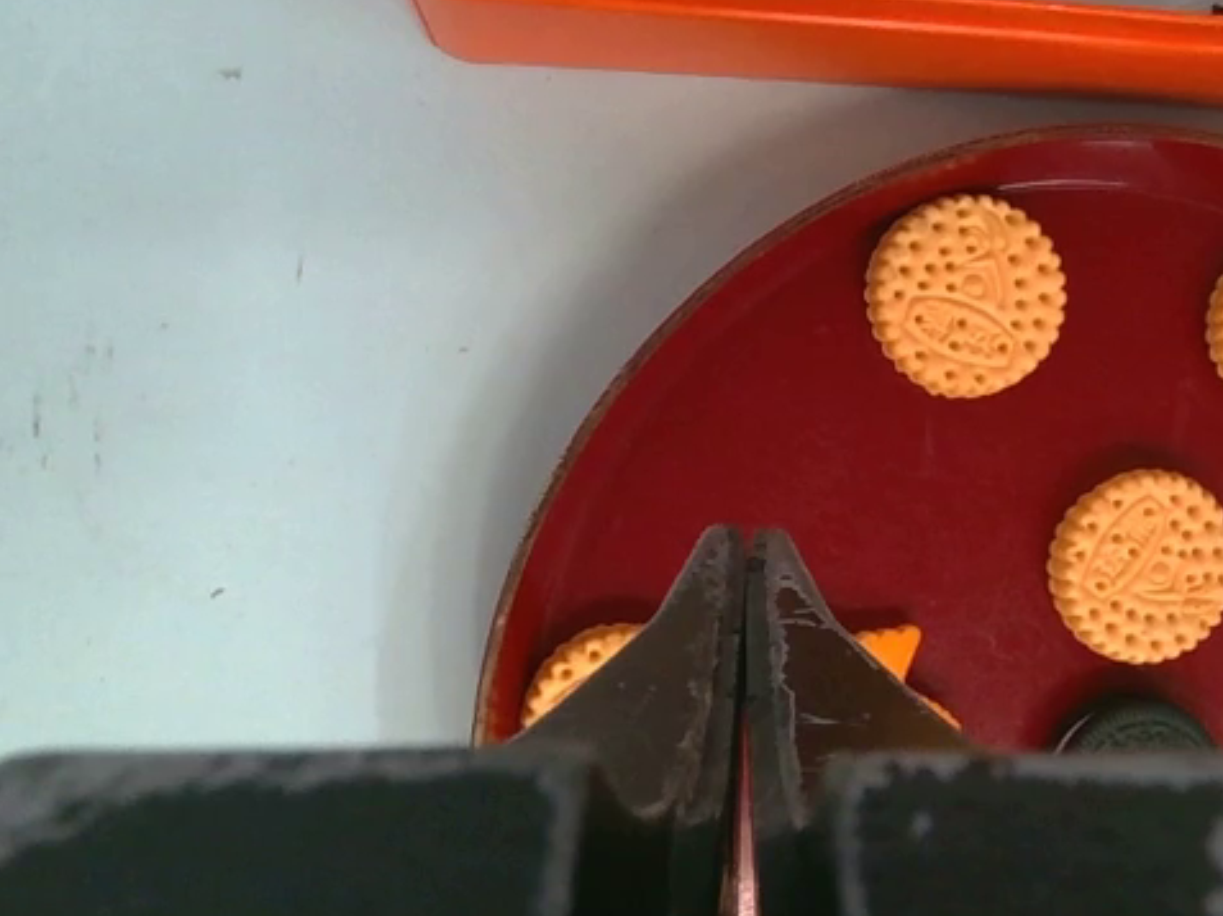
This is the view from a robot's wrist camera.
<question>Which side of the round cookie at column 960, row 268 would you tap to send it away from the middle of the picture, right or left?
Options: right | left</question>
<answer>left</answer>
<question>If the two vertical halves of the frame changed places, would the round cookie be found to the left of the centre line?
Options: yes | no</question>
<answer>yes</answer>
